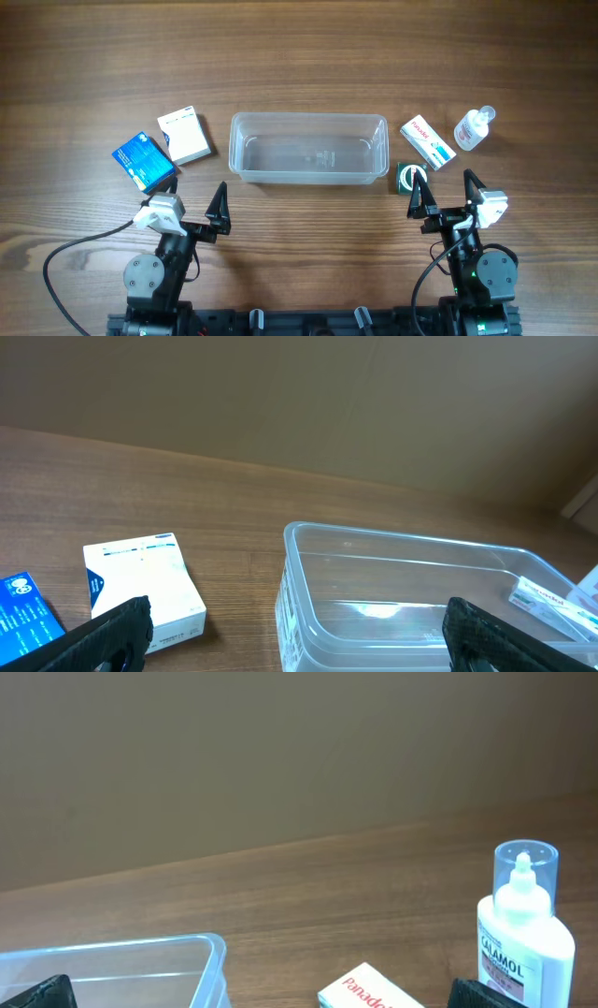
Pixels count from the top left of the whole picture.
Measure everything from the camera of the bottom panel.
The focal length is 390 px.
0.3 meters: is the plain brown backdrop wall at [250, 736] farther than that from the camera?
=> Yes.
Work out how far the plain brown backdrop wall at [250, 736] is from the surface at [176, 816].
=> 0.179 meters.
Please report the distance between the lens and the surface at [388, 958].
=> 0.358 meters.
